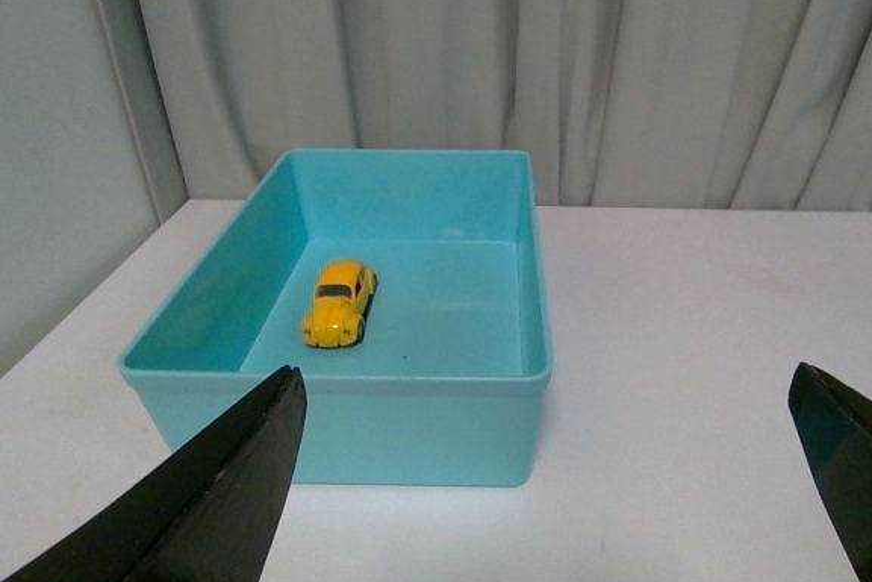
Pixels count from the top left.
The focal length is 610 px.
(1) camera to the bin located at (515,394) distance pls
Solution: about 0.312 m
